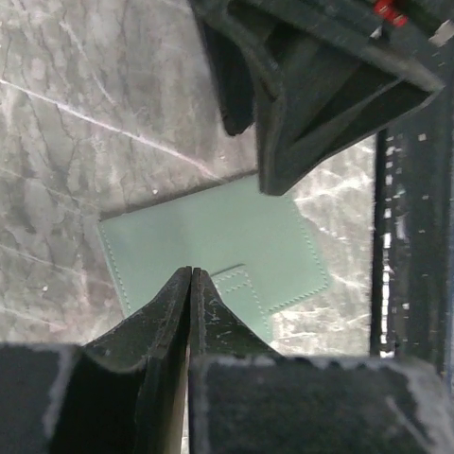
The wallet located at <231, 231> sits 3 inches from the gripper's fingertips.
